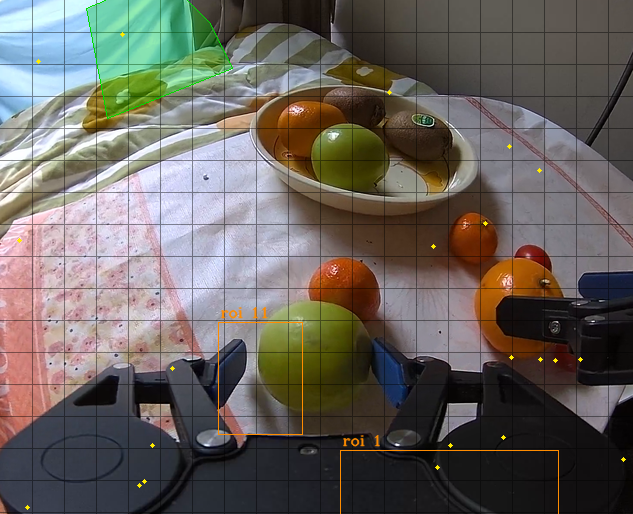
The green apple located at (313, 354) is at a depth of 12.1 cm.
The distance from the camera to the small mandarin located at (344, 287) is 16.2 cm.
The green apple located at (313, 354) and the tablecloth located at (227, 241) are 12.6 cm apart.
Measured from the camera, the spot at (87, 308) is 17.6 cm away.
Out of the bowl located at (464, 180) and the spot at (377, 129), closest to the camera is the bowl located at (464, 180).
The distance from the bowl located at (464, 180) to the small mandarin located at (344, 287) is 14.2 cm.
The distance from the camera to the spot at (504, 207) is 26.6 cm.
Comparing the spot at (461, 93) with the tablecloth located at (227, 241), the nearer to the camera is the tablecloth located at (227, 241).
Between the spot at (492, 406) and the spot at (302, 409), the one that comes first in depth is the spot at (492, 406).
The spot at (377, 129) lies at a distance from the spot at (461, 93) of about 83.2 cm.
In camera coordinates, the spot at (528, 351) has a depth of 15.0 cm.
